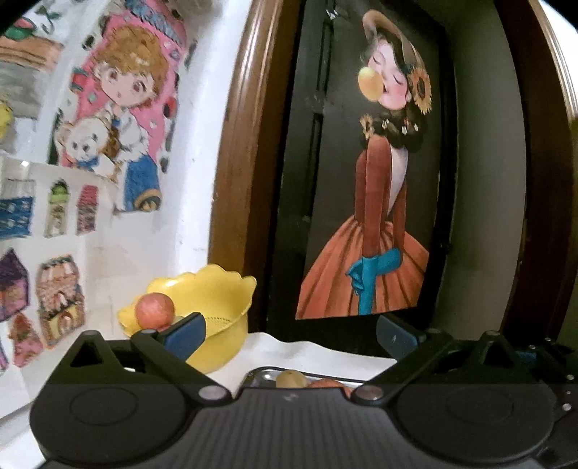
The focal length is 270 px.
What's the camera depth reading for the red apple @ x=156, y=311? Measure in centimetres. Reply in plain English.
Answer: It's roughly 35.6 centimeters from the lens.
